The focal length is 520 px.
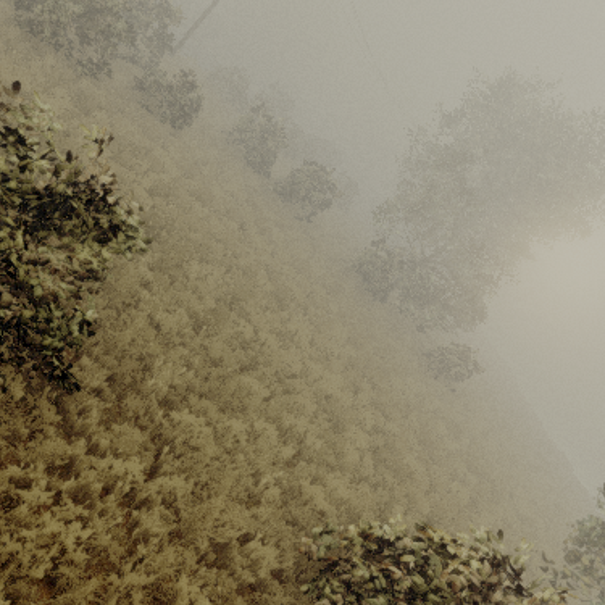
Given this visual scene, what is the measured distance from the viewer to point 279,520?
299 inches

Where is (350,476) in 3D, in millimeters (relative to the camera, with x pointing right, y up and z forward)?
(1015, -3581, 10339)

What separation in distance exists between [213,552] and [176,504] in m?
0.87

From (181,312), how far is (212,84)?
31.6 m

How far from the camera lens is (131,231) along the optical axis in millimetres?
5994

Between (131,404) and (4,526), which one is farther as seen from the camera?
(131,404)

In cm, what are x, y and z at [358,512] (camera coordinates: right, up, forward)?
(110, -401, 958)

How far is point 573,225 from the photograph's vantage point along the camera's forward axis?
25629 mm

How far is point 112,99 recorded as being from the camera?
1683cm

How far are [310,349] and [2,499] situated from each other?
8.88 meters

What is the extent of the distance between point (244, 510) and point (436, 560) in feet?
9.91

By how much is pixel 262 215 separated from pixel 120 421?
545 inches

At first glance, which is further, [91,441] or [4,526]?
[91,441]

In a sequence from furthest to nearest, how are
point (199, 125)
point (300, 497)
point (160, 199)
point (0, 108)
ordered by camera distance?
point (199, 125) → point (160, 199) → point (300, 497) → point (0, 108)

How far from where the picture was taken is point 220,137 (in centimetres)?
2617

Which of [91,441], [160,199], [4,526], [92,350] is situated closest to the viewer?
[4,526]

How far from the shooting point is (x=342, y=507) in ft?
30.0

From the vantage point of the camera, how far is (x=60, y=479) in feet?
18.2

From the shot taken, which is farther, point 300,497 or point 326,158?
point 326,158

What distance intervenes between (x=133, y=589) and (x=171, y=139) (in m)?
15.8

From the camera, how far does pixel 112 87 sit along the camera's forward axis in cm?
1859

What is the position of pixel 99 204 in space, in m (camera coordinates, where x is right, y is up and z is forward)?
(-2.03, 0.98, 5.43)
